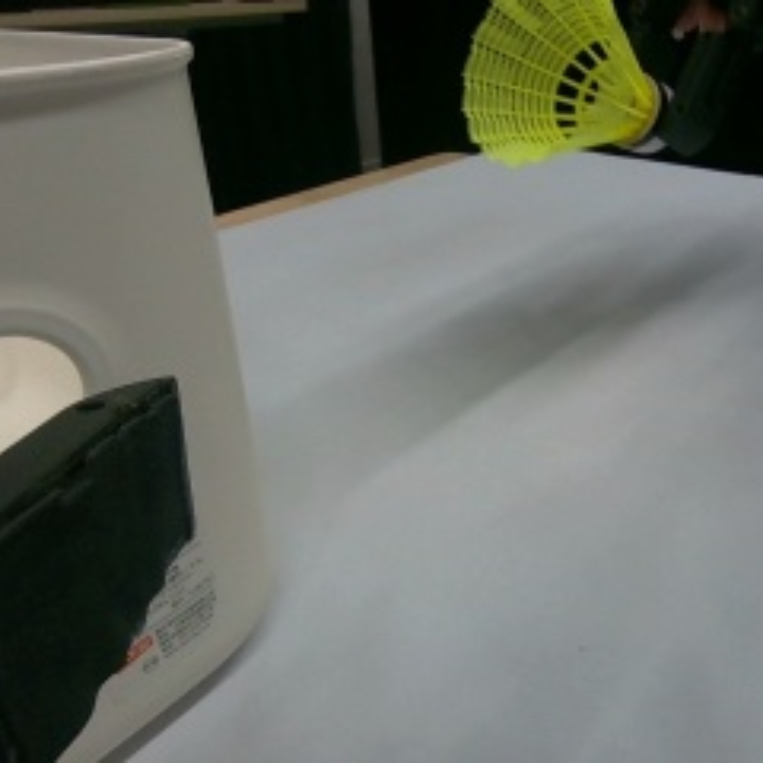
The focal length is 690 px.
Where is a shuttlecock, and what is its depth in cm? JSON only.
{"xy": [561, 90], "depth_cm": 23.4}
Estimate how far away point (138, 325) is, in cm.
13.7
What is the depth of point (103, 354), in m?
0.132
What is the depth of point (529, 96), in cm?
23.5
